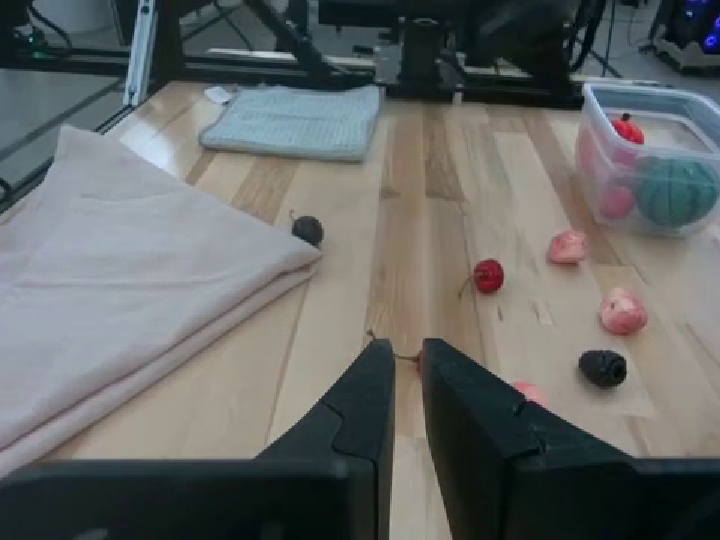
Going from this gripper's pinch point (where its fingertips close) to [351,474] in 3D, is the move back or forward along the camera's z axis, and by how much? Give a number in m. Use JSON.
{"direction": "back", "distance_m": 0.067}

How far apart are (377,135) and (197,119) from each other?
0.219 meters

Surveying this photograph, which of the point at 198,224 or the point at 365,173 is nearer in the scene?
the point at 198,224

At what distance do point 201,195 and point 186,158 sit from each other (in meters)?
0.103

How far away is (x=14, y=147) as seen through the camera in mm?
2352

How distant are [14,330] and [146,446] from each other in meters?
0.122

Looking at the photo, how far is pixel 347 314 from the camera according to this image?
13.02 inches

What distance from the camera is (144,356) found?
27.6 cm

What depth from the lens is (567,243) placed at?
383mm

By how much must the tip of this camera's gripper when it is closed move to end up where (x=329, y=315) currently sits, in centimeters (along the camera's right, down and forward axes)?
(-3.1, 1.2, 21.9)

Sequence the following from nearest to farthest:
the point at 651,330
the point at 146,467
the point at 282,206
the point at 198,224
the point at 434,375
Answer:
the point at 146,467 < the point at 434,375 < the point at 651,330 < the point at 198,224 < the point at 282,206

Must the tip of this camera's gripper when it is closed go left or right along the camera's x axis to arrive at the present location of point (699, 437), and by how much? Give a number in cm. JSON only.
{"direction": "right", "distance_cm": 17.7}

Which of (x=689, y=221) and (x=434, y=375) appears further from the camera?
(x=689, y=221)

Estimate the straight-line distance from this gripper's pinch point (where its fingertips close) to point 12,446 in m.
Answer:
0.225

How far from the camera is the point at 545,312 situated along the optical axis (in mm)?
340

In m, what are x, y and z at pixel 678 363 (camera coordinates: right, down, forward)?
(0.204, 0.060, 0.308)

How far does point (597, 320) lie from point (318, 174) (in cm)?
28.8

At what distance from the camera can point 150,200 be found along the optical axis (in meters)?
0.423

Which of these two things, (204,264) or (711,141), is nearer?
(204,264)

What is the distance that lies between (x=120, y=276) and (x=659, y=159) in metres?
0.414

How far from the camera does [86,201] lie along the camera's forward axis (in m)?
0.419

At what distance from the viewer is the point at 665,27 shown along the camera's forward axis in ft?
13.497

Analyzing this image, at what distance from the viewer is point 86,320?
30.4 cm

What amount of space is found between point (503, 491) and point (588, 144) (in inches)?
18.82

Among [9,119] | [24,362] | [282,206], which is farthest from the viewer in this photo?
[9,119]

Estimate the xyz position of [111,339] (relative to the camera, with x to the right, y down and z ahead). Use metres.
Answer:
(-0.147, 0.041, 0.287)

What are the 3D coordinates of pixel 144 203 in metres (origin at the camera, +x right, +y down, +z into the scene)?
(-0.186, -0.058, 0.419)
